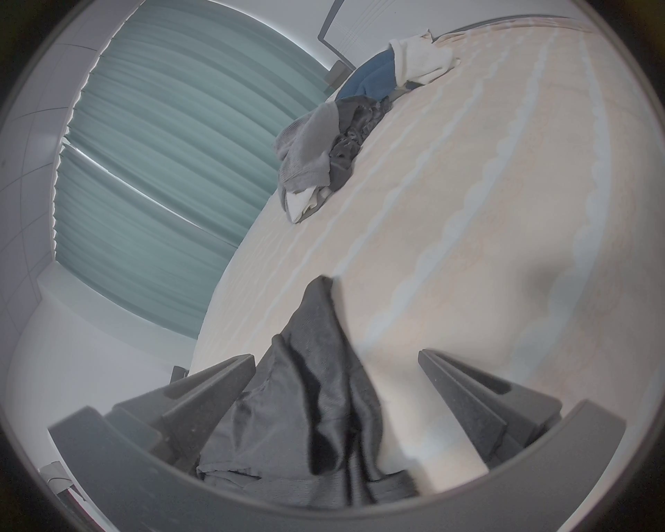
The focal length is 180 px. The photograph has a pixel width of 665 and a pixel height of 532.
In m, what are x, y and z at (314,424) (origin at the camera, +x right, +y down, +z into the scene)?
(-0.012, 0.107, 0.097)

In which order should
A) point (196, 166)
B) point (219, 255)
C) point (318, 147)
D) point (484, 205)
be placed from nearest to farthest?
point (484, 205) < point (318, 147) < point (196, 166) < point (219, 255)

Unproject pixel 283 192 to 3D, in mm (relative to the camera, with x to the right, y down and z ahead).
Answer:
(-111, -169, 386)

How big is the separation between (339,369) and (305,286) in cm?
12.0

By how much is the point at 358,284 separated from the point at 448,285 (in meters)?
0.072

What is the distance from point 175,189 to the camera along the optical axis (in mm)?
1137

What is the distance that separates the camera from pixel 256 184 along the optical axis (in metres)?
1.346

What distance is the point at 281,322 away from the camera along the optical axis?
220 millimetres

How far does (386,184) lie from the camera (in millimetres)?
184

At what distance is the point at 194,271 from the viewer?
1579mm

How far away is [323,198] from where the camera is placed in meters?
0.295

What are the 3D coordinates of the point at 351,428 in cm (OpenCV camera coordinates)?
(1.1, 9.6, 8.4)

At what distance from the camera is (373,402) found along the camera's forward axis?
0.292 ft

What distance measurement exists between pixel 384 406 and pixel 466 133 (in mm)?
233

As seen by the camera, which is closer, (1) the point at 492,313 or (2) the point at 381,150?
(1) the point at 492,313

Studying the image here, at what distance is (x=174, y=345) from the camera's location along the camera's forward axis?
5.773 ft

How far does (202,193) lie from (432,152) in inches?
66.34

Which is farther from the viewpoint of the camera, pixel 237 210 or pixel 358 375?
pixel 237 210

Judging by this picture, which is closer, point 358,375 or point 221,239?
point 358,375

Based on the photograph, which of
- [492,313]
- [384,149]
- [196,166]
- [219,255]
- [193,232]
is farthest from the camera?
[219,255]

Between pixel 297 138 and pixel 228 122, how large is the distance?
4.490 ft

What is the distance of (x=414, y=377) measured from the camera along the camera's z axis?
0.275ft

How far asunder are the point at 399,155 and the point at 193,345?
2.929 metres
